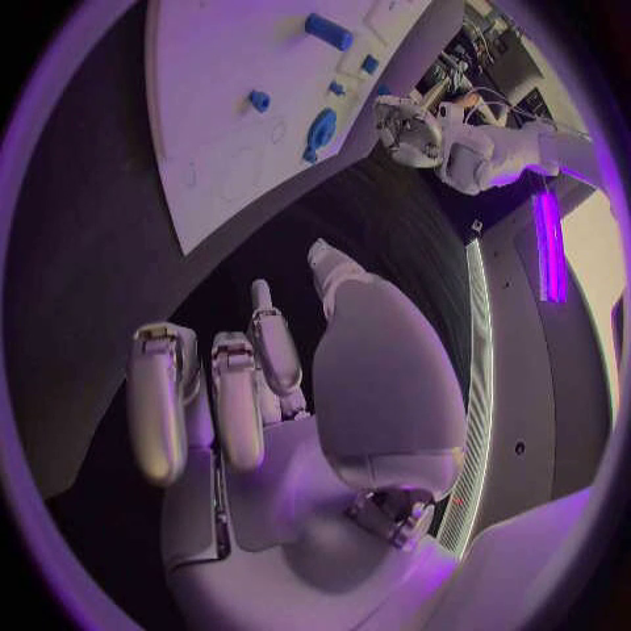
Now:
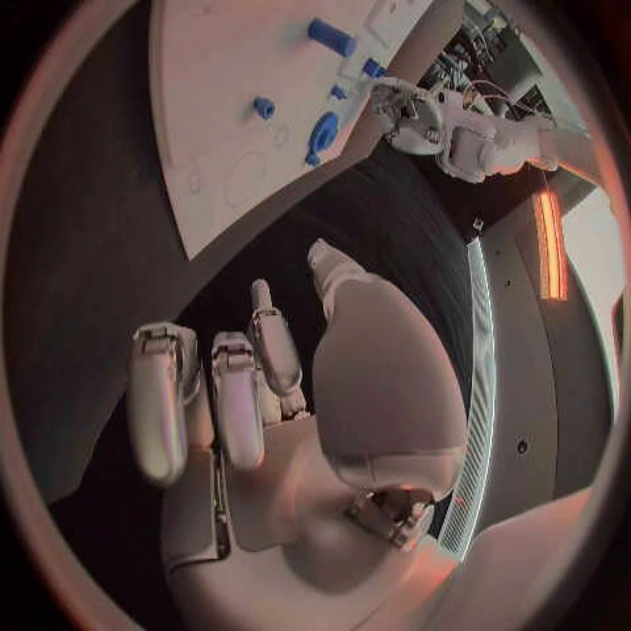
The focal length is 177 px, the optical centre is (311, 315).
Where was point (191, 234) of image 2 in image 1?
[186, 230]
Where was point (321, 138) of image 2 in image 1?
[319, 135]
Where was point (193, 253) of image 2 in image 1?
[189, 248]
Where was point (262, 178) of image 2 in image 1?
[259, 174]
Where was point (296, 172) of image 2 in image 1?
[294, 169]
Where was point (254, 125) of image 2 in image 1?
[250, 119]
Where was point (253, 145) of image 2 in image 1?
[249, 140]
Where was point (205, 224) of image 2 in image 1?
[201, 219]
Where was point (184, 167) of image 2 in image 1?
[179, 161]
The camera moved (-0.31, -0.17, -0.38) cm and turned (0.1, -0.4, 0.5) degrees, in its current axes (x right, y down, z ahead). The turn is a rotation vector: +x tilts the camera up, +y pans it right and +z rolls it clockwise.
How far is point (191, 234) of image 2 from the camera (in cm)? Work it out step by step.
In image 1: (186, 230)
Lens distortion: too large to triangulate
Depth ≈ 16.1 cm
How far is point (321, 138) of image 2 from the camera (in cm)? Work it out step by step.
In image 1: (319, 135)
Lens distortion: small
Corrected for the turn = (319, 135) rotated by (-0.1, 0.4, -0.5) degrees = (319, 136)
Shift in x = 319 - 321 = -2 px, too small to triangulate
Depth ≈ 23.0 cm
